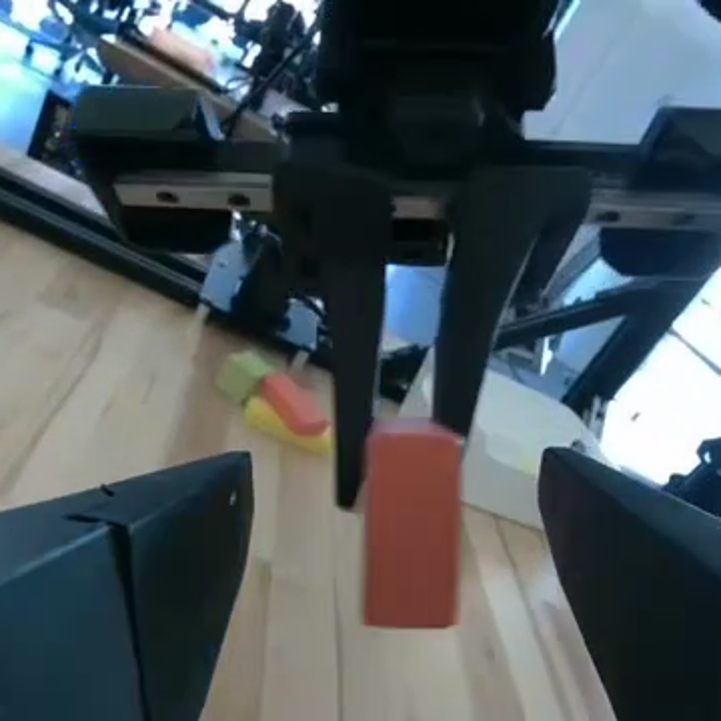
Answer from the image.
Quick one: depth of the red block near (281, 391)?

about 53.1 centimeters

Which side would I find the red block near (281, 391) on relative to my fingers, left or right?

left

